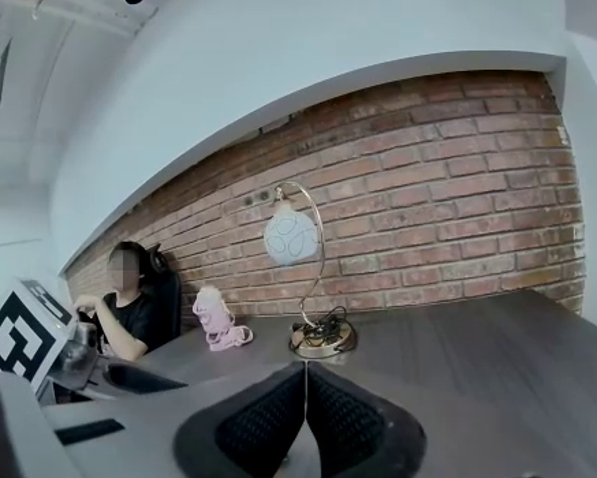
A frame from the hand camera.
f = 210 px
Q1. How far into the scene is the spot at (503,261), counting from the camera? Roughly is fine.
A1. roughly 43 cm

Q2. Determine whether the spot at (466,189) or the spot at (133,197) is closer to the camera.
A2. the spot at (466,189)

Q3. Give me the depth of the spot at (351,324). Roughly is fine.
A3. roughly 53 cm

